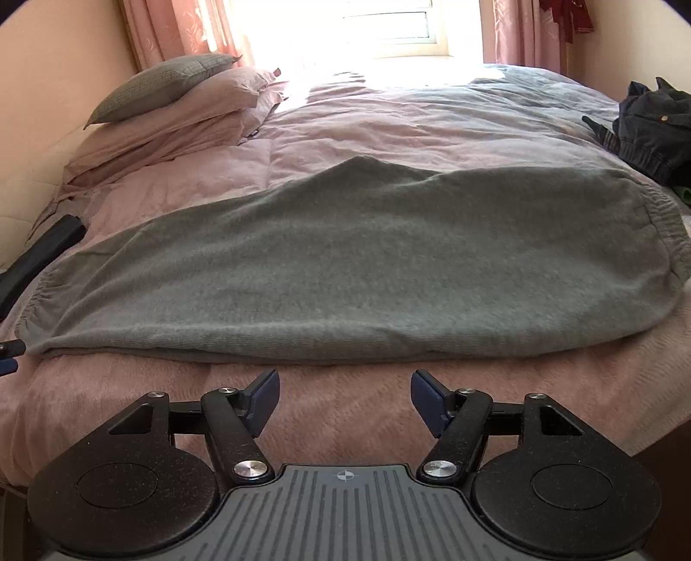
[request] Tell me the distance between the camera and the point at 127,346. Report lengths in mm.
[reply] 226
[request] Tell me the distance between the camera and the point at 222,80. Report lengths in mm.
[reply] 658
[request] Tell me the distance between the camera and the point at 549,65. Report lengths in mm.
[reply] 1310
[request] Tell me the distance between the camera and the point at 553,82. Report lengths in mm.
[reply] 807
[request] Tell me the distance between the camera and the point at 357,472. Report lengths in mm.
[reply] 59
[request] Tell me the distance between the camera and the point at 576,220. Report lengths in mm.
[reply] 246
